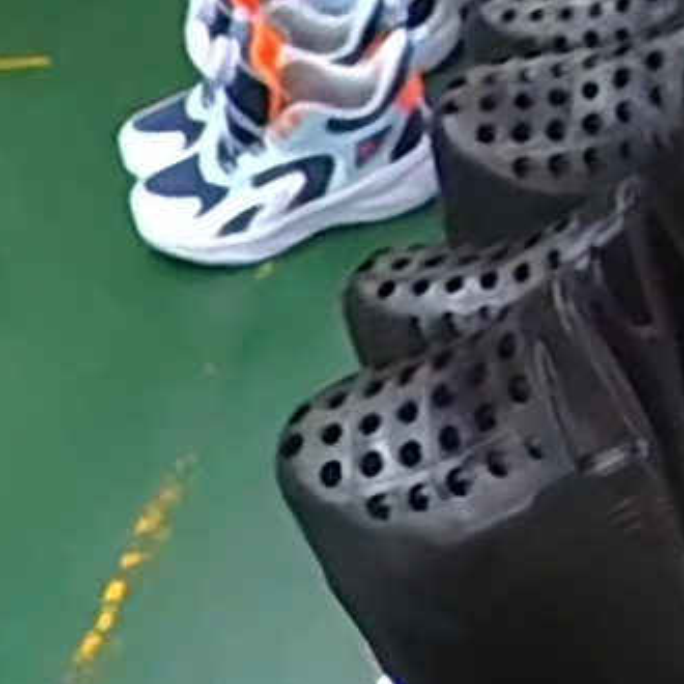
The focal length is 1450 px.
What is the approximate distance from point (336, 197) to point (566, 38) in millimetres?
327

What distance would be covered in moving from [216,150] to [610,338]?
23.70 inches

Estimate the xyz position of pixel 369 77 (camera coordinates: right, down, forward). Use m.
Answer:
(0.019, -0.176, 0.977)

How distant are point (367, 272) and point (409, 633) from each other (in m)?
0.138

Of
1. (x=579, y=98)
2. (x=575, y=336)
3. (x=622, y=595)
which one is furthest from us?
(x=579, y=98)

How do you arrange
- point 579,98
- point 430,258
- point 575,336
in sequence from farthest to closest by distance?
point 579,98 > point 430,258 > point 575,336

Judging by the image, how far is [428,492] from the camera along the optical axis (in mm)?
450

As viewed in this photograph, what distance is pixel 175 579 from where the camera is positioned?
806 mm

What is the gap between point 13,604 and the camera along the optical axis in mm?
843

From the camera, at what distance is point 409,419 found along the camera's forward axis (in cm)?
45.9

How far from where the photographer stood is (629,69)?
595 mm

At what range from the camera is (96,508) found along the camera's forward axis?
2.864ft

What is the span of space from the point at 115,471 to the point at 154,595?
11.6 cm

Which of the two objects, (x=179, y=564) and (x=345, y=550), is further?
(x=179, y=564)

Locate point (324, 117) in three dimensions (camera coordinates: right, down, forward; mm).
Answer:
(-11, -146, 955)

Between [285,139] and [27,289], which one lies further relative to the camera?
[27,289]

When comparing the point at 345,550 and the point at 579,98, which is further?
the point at 579,98

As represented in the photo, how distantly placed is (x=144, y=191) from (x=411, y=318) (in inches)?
20.49

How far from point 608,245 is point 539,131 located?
0.150 m

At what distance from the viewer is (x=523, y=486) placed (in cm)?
43.4

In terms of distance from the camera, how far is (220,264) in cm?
99.5

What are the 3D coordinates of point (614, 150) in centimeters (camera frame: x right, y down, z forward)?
(11.4, -8.0, 60.2)

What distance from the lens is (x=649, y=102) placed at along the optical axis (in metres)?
0.590
